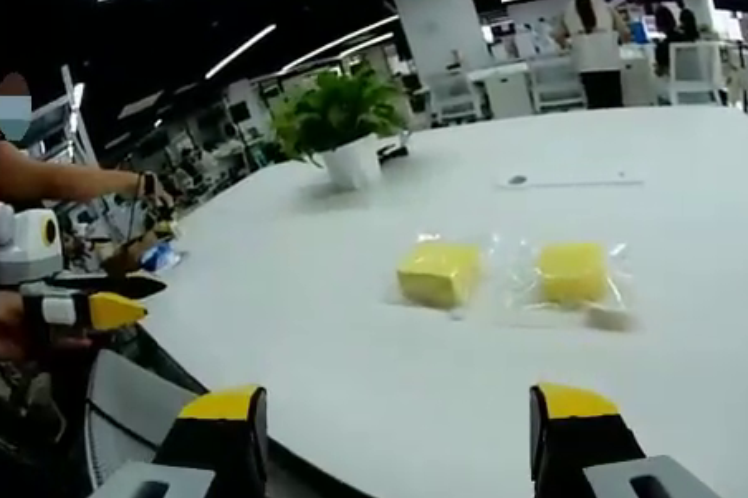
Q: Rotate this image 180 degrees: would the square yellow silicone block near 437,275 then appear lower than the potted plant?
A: No
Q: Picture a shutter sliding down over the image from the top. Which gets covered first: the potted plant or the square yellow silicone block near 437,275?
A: The potted plant
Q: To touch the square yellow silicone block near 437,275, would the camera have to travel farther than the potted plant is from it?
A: No
